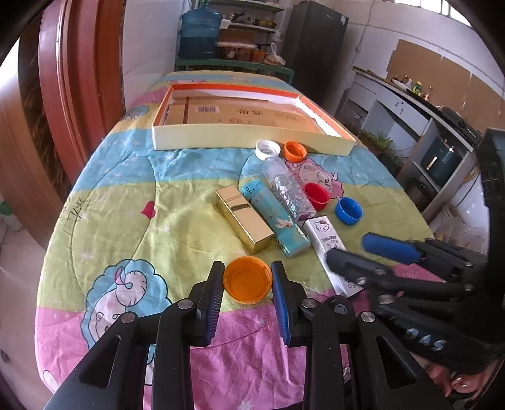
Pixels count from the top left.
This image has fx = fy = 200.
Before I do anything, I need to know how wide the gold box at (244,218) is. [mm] 24 millimeters
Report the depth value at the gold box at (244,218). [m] 0.151 meters
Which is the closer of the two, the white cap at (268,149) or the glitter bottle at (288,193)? the glitter bottle
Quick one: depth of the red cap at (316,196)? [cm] 20.4 centimeters
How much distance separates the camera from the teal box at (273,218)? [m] 0.164 meters
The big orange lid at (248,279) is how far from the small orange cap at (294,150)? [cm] 19.8 centimeters
